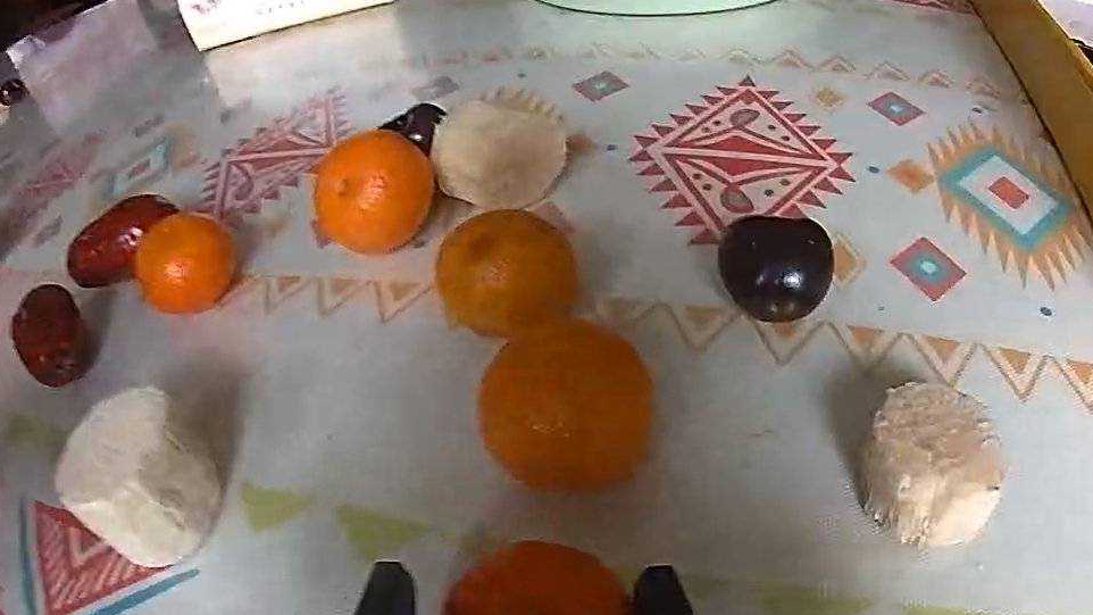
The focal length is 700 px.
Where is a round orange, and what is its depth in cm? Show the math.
Position in the image: (569, 393)
Edges: (478, 405), (651, 405)
Apparent size = 651 - 478 = 173 px
True size ~ 3.4 cm
Distance = focal length * true size / apparent size = 700 * 3.4 / 173 = 13.8 cm
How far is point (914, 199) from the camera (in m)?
0.183
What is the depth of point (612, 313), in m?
0.177
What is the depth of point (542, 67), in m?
0.268
